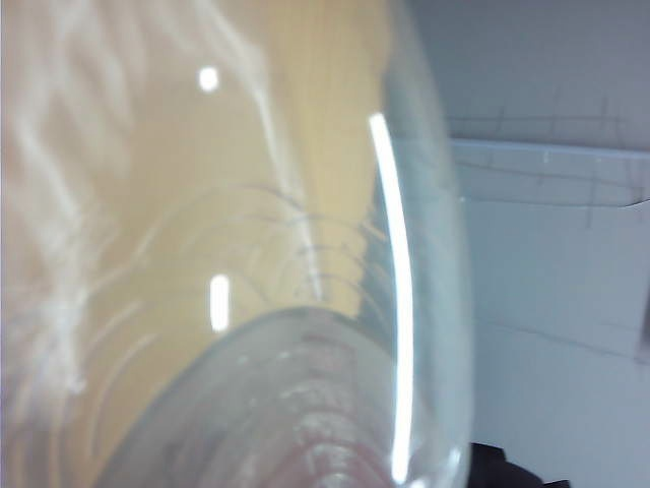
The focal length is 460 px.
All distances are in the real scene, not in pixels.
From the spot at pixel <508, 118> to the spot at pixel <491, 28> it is 31 centimeters.
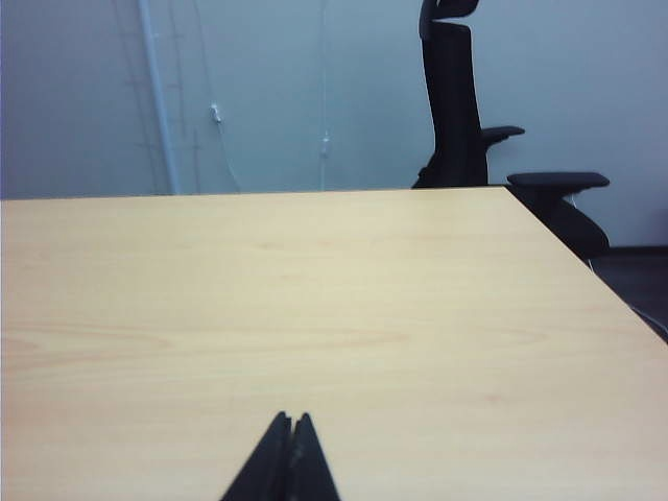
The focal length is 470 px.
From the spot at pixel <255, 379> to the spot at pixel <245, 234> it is 27 centimeters.
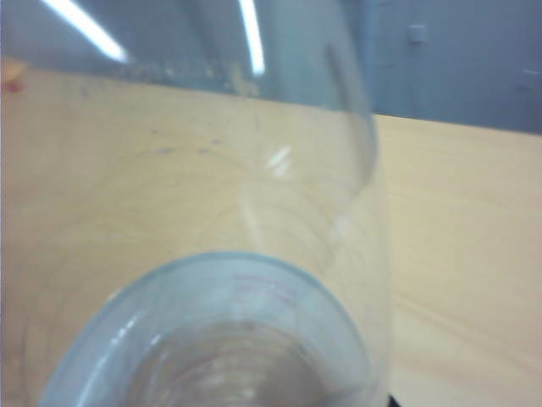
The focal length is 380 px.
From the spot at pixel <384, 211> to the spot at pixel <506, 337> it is 14 centimeters.
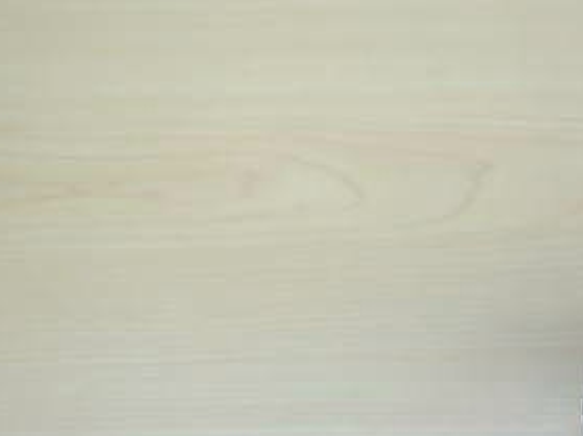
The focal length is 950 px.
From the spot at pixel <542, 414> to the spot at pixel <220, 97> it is 21 centimeters.
